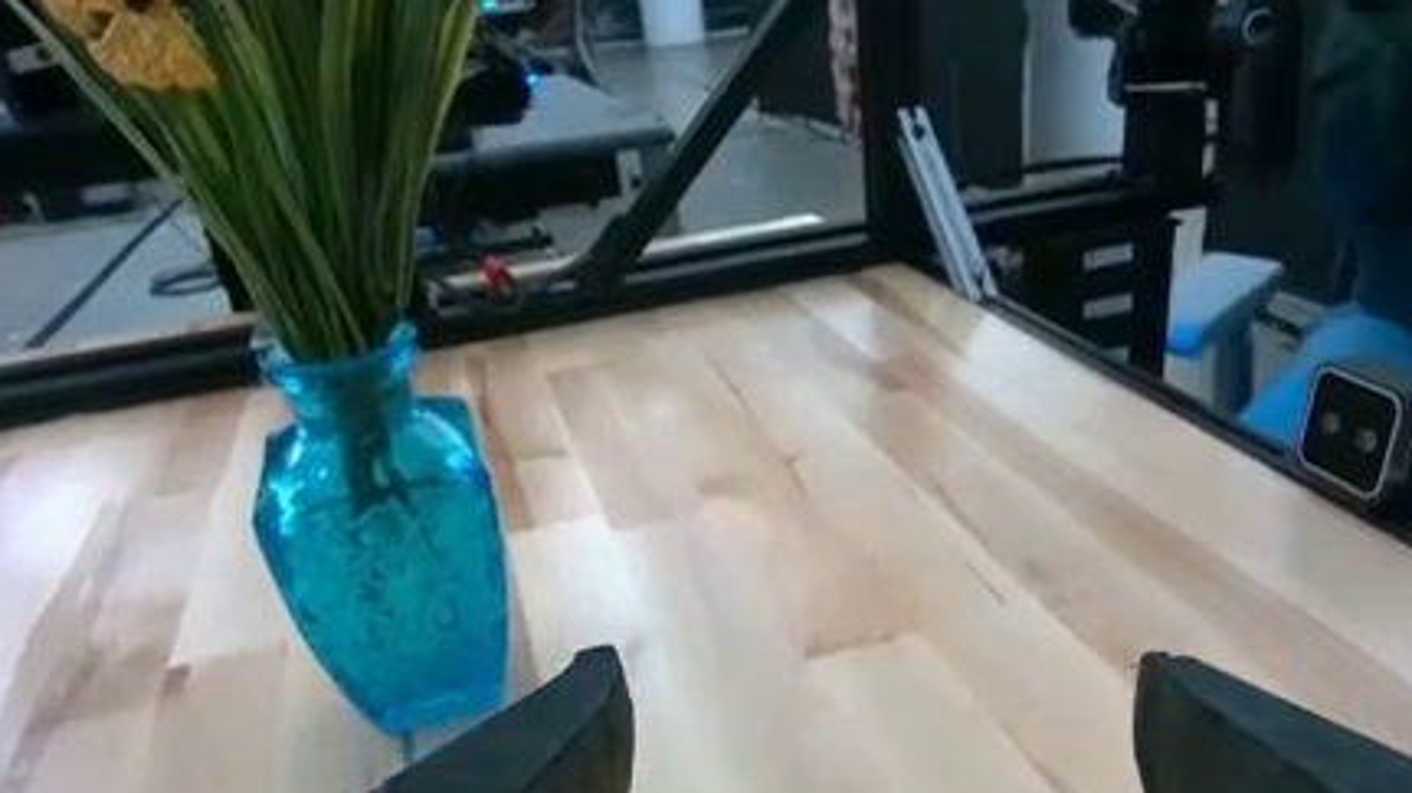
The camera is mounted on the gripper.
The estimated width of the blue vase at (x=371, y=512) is 68 millimeters.
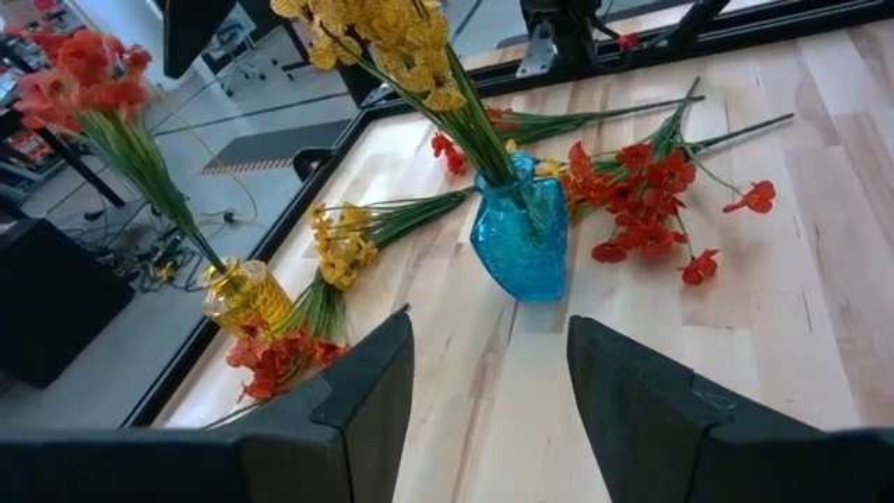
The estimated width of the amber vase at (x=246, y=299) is 69 millimeters.
